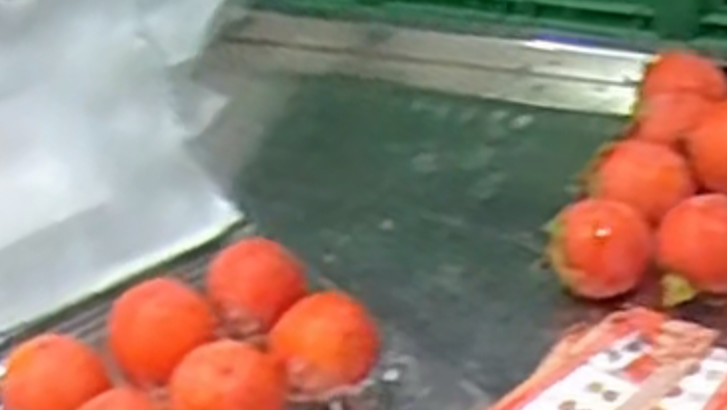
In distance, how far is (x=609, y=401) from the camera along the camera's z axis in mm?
522

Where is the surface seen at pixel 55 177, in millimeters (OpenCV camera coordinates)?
(-136, -12, 608)

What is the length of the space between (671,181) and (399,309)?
13.3 cm

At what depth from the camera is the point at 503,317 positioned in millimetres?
597

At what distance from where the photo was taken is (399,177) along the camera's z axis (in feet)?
2.28

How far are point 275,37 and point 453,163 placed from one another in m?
0.16

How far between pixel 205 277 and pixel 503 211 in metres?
0.16

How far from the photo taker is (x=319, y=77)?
31.42 inches

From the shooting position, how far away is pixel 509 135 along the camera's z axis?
2.412 ft

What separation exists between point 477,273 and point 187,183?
13.8cm

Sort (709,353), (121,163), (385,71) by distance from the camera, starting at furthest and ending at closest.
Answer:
(385,71) > (121,163) > (709,353)

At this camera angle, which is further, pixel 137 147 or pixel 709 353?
pixel 137 147

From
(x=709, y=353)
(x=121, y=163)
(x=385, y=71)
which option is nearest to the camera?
(x=709, y=353)

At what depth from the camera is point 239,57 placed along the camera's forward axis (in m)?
0.81

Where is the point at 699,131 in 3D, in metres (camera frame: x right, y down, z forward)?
(0.150, -0.033, 0.608)

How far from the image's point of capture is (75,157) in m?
0.61

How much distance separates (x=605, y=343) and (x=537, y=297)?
0.06 meters

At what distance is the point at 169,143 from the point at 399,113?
169 millimetres

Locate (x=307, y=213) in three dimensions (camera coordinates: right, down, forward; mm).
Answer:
(-28, 4, 677)

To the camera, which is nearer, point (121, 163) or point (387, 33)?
point (121, 163)

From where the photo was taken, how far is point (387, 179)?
0.69m

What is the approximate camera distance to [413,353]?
53.2 centimetres
